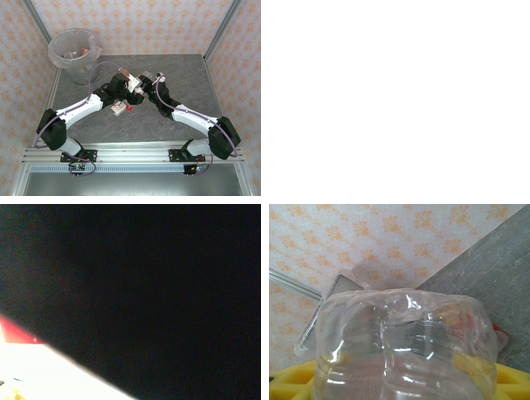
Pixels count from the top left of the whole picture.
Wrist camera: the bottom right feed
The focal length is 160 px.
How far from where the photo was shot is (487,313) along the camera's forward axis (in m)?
0.33

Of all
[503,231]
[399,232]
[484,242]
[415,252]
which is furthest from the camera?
[415,252]

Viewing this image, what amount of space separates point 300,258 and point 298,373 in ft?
2.18

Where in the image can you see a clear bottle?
(404, 343)

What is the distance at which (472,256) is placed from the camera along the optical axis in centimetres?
44.9

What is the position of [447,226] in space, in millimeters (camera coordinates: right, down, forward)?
(131, -209, 445)

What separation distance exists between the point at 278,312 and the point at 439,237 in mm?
674

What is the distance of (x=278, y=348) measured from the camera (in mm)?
587

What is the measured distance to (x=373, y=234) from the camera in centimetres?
49.3

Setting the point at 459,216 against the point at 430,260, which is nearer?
the point at 459,216

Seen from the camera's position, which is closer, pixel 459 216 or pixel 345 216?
pixel 459 216

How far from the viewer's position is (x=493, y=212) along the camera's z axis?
404 mm

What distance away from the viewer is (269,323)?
1.982ft

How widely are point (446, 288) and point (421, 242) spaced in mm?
162

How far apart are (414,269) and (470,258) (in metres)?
0.19

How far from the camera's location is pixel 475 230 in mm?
443

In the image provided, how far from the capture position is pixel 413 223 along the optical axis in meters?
0.45

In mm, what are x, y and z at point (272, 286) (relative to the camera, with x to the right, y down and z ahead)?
(-545, -59, 667)
